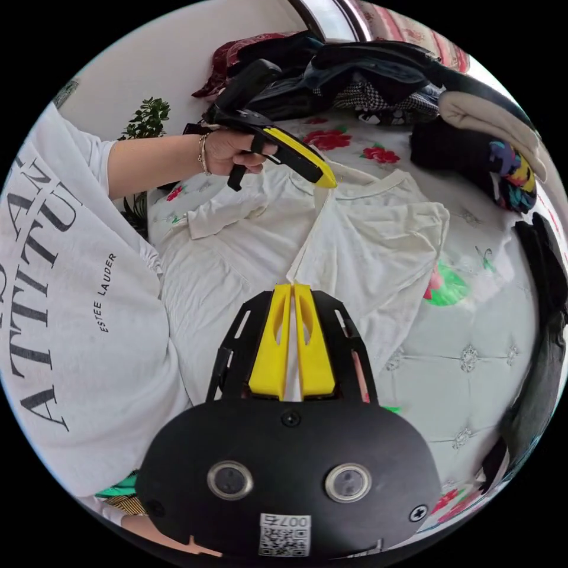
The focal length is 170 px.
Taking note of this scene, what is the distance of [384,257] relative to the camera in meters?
0.187

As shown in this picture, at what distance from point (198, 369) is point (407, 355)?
11.22 inches

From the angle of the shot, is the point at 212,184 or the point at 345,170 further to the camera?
the point at 212,184

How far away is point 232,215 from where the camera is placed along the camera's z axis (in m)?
0.303

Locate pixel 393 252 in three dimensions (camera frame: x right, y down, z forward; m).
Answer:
(0.145, -0.048, 0.184)

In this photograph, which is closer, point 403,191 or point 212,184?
point 403,191

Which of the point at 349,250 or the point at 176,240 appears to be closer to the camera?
the point at 349,250

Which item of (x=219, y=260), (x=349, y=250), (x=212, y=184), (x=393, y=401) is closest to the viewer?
(x=393, y=401)

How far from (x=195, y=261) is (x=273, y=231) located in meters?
0.162

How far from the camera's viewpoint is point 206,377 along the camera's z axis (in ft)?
0.700

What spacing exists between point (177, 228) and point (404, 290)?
0.473 m

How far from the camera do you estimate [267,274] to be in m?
0.236

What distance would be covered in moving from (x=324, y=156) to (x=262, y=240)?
10.34 inches

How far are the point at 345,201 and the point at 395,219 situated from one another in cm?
8.5

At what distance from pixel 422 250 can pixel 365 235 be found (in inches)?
3.16

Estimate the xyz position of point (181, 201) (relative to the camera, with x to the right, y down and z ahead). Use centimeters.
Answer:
(-32.5, -28.4, 43.7)

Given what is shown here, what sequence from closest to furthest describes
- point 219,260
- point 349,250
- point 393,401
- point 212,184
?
point 393,401 → point 349,250 → point 219,260 → point 212,184

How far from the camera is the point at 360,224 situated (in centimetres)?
21.5

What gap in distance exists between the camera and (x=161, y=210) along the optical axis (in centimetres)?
47.6

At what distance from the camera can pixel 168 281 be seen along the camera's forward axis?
30.1cm

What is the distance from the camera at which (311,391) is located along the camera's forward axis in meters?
0.057

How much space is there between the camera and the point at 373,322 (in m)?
0.172

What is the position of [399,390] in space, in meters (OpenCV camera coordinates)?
(0.133, 0.114, 0.139)
